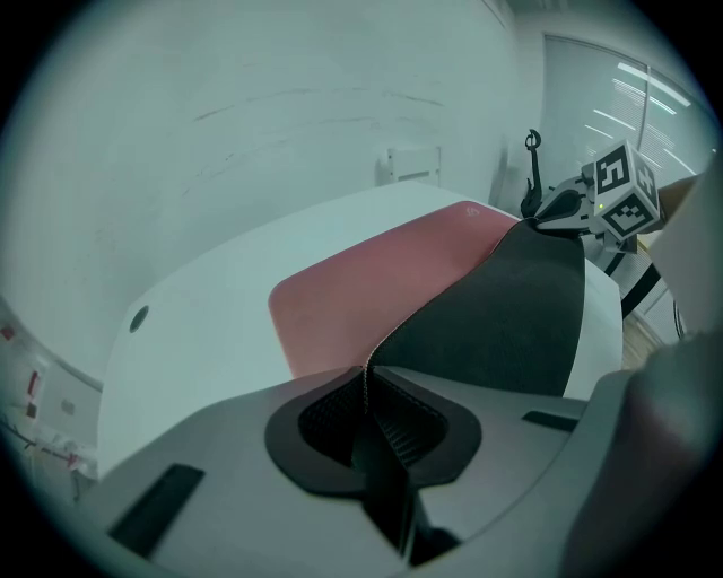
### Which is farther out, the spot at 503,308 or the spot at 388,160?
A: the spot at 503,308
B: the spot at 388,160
B

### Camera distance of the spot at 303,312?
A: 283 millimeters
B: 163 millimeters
B

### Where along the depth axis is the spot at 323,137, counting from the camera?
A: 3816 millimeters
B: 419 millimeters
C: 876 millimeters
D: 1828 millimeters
B

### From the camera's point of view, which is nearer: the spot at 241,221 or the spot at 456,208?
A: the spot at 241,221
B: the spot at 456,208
B

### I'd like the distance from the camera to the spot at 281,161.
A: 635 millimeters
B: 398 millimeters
B

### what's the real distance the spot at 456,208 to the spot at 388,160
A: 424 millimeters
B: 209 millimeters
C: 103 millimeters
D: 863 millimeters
A

